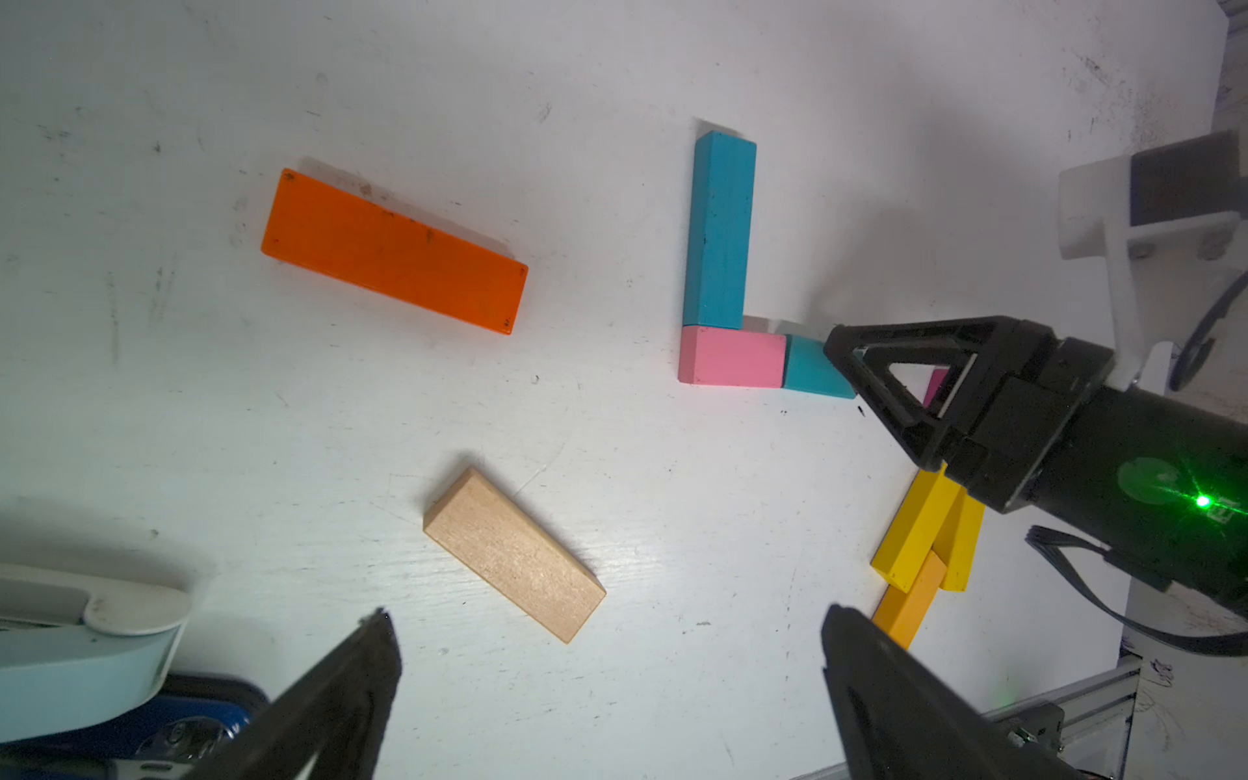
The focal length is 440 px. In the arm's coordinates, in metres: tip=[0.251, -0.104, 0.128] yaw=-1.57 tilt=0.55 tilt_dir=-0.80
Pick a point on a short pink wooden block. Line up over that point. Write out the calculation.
Short pink wooden block: at (738, 359)
Where the gripper would land: (514, 474)
Gap right in the image ≈ 0.117 m
Gap up in the image ≈ 0.049 m
Image right, in the arm's axes = (cos(yaw), sin(yaw)) = (cos(-1.57), sin(-1.57)) = (0.001, -1.000)
Image up, in the arm's axes = (-sin(yaw), cos(yaw)) = (1.000, 0.001)
Move = gap right · image right + gap up · image up = 0.117 · (0.001, -1.000) + 0.049 · (1.000, 0.001) = (0.049, -0.117) m
New position = tip + move = (0.251, -0.104) + (0.049, -0.117) = (0.300, -0.221) m
Distance to move = √(0.049² + (-0.117)²) = 0.127 m
Lined up to begin with (within 0.02 m)? 0.127 ≥ 0.02, so no
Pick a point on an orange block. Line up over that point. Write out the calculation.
Orange block: at (331, 234)
Where the gripper would land: (514, 474)
Gap right in the image ≈ -0.065 m
Gap up in the image ≈ 0.095 m
Image right, in the arm's axes = (cos(yaw), sin(yaw)) = (cos(-1.57), sin(-1.57)) = (0.001, -1.000)
Image up, in the arm's axes = (-sin(yaw), cos(yaw)) = (1.000, 0.001)
Move = gap right · image right + gap up · image up = -0.065 · (0.001, -1.000) + 0.095 · (1.000, 0.001) = (0.095, 0.065) m
New position = tip + move = (0.251, -0.104) + (0.095, 0.065) = (0.346, -0.039) m
Distance to move = √(0.095² + 0.065²) = 0.115 m
Lined up to begin with (within 0.02 m)? 0.115 ≥ 0.02, so no
